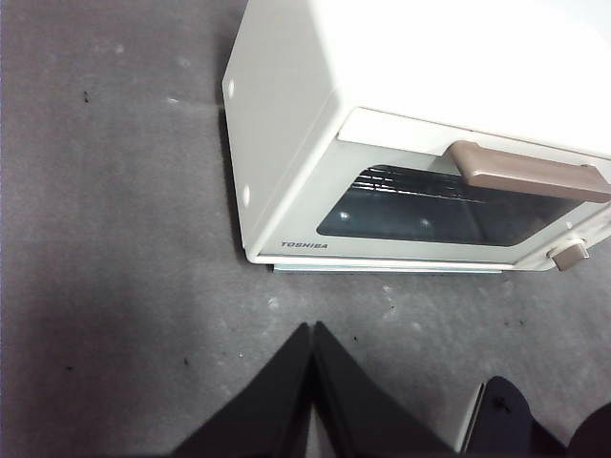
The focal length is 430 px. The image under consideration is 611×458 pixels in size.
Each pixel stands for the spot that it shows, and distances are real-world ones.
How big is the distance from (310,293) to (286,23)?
0.720 ft

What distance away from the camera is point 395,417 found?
2.86 inches

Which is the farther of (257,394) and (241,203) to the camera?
(241,203)

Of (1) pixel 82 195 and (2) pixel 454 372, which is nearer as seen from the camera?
(1) pixel 82 195

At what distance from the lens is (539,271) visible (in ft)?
1.786

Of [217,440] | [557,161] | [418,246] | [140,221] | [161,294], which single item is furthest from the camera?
[418,246]

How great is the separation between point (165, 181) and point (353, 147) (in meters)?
0.210

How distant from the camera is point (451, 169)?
287 mm

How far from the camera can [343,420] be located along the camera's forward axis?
0.073m

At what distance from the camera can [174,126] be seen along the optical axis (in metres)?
0.431

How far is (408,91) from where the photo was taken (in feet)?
0.767

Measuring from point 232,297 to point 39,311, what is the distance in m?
0.134

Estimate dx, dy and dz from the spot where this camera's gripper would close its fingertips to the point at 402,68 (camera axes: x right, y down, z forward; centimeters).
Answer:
(4.9, -12.0, 12.0)

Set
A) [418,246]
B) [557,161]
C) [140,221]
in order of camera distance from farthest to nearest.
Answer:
[418,246]
[140,221]
[557,161]

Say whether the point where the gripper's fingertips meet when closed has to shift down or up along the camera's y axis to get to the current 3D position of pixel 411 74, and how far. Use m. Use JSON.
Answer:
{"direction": "up", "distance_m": 0.116}

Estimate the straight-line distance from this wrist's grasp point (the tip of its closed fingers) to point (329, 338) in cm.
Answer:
1.7

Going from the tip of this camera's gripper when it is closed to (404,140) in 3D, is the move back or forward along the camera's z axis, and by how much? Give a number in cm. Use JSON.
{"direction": "forward", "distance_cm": 12.9}

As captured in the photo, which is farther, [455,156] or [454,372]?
[454,372]

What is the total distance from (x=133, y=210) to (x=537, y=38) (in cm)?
34.6

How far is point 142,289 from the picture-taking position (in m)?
0.330

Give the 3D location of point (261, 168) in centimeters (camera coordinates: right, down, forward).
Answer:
(-3.9, -4.6, 32.7)

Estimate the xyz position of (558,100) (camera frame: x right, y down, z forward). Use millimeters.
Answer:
(167, -87, 295)

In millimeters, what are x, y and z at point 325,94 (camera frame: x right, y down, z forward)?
(7, -75, 242)

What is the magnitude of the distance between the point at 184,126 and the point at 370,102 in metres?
0.266

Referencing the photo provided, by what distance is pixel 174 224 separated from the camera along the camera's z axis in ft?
1.218

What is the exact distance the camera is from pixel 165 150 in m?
0.411

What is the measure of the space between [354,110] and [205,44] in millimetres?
366
